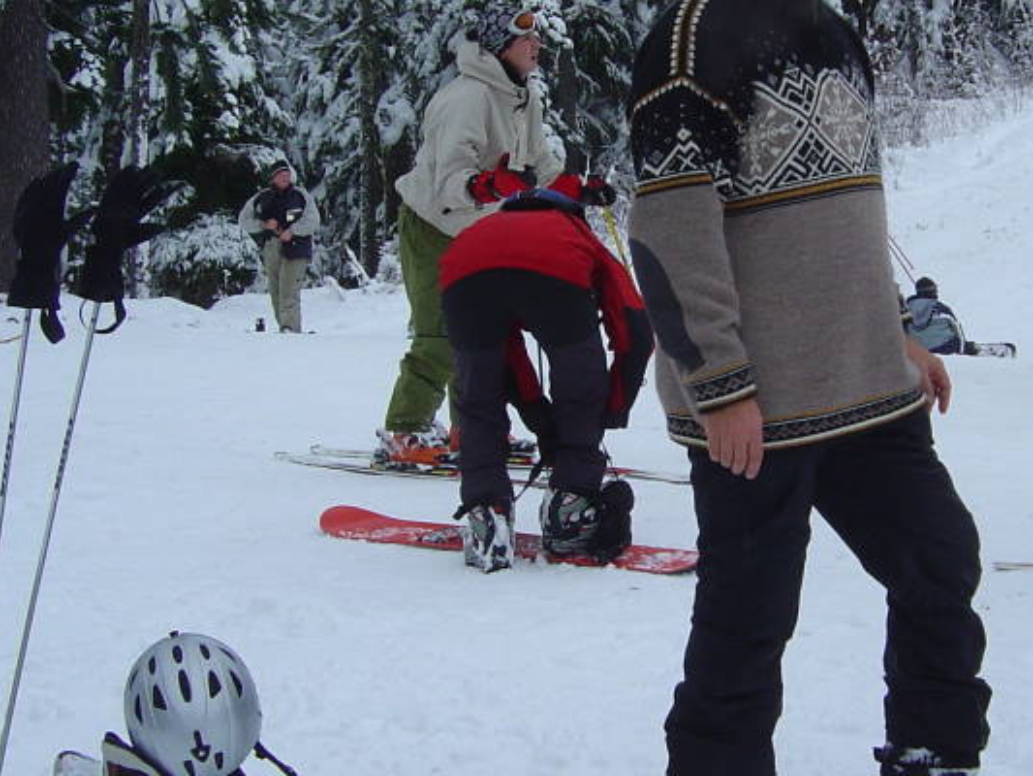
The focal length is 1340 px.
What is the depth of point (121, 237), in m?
2.951
